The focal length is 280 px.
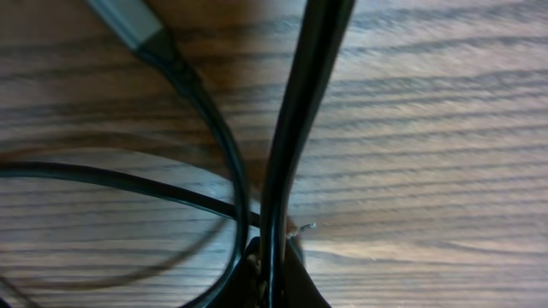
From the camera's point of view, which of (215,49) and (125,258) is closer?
(215,49)

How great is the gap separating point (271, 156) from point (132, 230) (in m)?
0.061

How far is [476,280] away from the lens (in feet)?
0.504

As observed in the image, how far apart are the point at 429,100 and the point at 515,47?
1.15 inches

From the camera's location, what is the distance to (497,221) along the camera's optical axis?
129 mm

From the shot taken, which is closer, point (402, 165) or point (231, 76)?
point (231, 76)

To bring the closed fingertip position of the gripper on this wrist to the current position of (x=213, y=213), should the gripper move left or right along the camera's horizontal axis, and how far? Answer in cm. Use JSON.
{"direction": "left", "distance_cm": 2.2}

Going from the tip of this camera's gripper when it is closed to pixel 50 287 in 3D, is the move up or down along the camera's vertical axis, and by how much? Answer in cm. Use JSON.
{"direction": "down", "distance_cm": 2.1}

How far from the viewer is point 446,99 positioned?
3.64 inches

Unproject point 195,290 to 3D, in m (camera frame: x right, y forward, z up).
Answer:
(-0.036, 0.127, -0.063)

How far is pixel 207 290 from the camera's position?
129 mm

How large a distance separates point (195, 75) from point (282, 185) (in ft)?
0.139

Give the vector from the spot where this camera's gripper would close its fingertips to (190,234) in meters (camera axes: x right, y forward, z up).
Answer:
(-0.032, 0.014, 0.002)

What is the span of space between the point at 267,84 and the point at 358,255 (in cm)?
9.2

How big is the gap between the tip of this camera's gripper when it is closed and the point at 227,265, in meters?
0.036

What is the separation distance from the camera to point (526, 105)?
0.321 ft

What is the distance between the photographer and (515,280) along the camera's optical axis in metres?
0.159

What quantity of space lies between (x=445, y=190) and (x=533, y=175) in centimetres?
3.9

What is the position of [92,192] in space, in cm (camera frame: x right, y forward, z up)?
(-6.2, 9.4, -1.3)

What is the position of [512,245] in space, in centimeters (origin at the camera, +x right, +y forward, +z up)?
(12.2, 14.1, -4.6)

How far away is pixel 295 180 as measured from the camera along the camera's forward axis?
0.102 m

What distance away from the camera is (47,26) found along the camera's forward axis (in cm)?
6.8

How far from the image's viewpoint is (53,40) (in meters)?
0.070

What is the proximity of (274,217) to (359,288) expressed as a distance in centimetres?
8.3

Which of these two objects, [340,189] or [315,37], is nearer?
[315,37]
